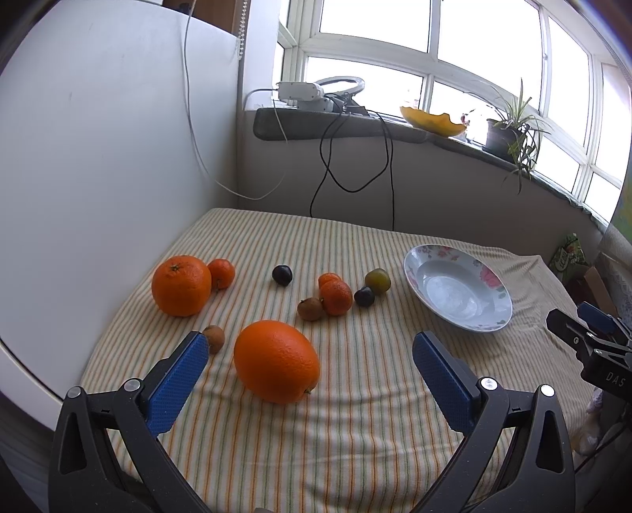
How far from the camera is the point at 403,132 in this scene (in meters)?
0.49

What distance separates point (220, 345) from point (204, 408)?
65mm

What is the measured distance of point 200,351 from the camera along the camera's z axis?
9.5 cm

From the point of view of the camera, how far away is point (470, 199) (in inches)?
21.77

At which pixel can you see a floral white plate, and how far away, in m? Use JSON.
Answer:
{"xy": [494, 284], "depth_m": 0.292}

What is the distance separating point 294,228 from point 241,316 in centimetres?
20.5

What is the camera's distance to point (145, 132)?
0.761 feet

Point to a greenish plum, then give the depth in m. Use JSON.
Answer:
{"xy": [377, 281], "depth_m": 0.290}

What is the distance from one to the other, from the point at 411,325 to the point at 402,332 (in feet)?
0.07

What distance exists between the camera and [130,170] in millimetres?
228

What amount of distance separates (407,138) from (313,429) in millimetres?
585

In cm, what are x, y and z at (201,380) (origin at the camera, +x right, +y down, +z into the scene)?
(-9.8, 10.7, 18.4)

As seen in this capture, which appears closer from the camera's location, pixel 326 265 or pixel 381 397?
pixel 381 397

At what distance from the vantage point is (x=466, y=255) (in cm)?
33.8

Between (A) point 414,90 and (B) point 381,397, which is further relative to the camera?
(A) point 414,90

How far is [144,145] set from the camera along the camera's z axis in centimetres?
23.9

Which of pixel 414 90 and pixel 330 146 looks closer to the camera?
pixel 330 146

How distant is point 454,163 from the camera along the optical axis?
50.6cm

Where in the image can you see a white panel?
(99,138)

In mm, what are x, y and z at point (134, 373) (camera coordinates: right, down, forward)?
(-173, 110, 172)
